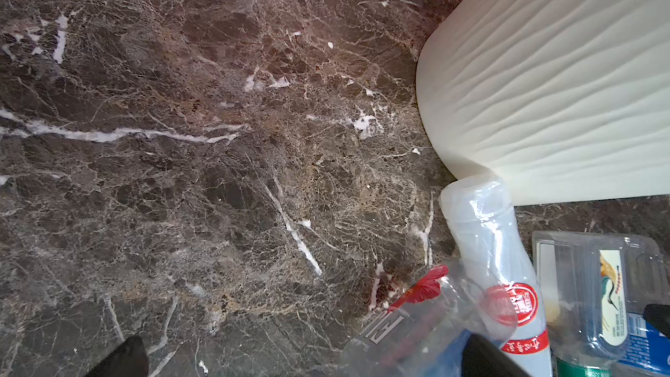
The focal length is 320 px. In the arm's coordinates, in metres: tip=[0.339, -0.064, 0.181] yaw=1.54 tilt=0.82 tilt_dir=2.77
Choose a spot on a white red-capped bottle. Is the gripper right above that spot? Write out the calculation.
White red-capped bottle: at (492, 269)
Spot straight below the gripper: (228, 305)
Gap right in the image ≈ 0.213 m
Gap up in the image ≈ 0.024 m
Image right, in the arm's axes = (cos(yaw), sin(yaw)) = (cos(1.54), sin(1.54)) = (0.031, 1.000)
Image up, in the arm's axes = (-sin(yaw), cos(yaw)) = (-1.000, 0.031)
Move = gap right · image right + gap up · image up = 0.213 · (0.031, 1.000) + 0.024 · (-1.000, 0.031) = (-0.017, 0.214) m
Target = tip + move = (0.339, -0.064) + (-0.017, 0.214) = (0.322, 0.150) m
Distance to move = √((-0.017)² + 0.214²) = 0.215 m
Lined up (within 0.02 m)? 0.215 ≥ 0.02, so no
